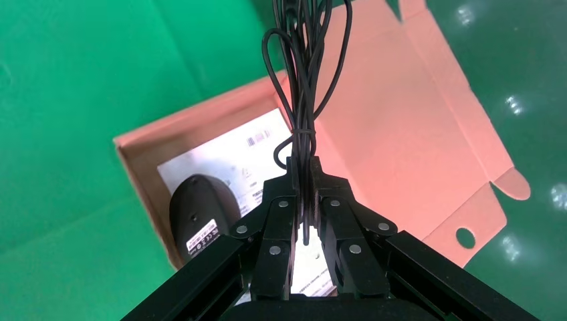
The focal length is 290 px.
The distance between the lens and the spot at pixel 373,241 is 10.1 cm.
The photo places the spot at pixel 138,183 at a depth of 27.4 cm.
The spot at pixel 471,302 appears at a camera distance of 7.0 cm.
The spot at pixel 219,65 has a depth from the camera of 34.5 cm.
The distance between the lens and the spot at pixel 379,117 is 34.6 cm.
Between the spot at pixel 378,235 and the spot at pixel 404,223, the object deeper in the scene is the spot at pixel 404,223.
